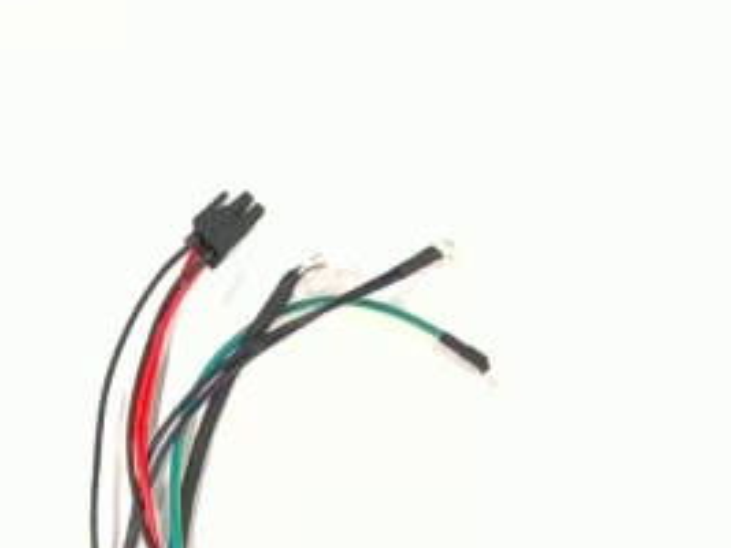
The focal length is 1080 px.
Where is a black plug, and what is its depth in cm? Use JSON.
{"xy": [214, 231], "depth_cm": 35.1}
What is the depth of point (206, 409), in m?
0.35
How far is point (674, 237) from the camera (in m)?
0.37
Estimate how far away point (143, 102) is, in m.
0.36
